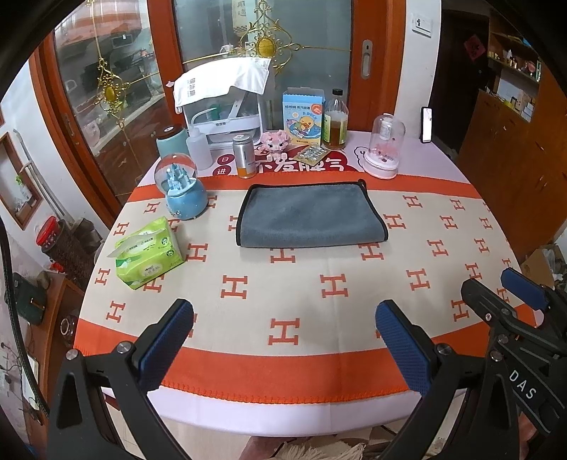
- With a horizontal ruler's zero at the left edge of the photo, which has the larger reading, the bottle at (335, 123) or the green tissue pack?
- the bottle
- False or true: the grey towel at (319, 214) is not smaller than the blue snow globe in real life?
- true
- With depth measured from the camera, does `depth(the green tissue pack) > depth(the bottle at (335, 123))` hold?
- no
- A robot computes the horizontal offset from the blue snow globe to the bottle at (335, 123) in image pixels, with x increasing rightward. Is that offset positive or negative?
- positive
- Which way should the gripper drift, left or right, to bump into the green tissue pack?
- left
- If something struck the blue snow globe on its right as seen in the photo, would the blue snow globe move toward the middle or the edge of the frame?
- the edge
